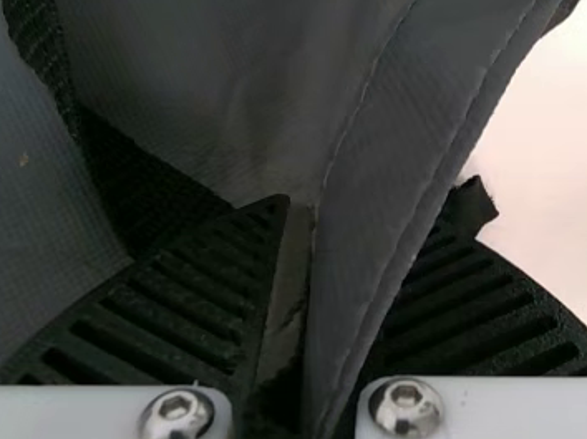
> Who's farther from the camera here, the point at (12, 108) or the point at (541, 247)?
the point at (541, 247)
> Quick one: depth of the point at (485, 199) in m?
0.349m
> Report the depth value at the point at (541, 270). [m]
0.359m
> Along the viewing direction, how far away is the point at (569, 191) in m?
0.372m
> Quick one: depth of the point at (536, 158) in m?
0.369m
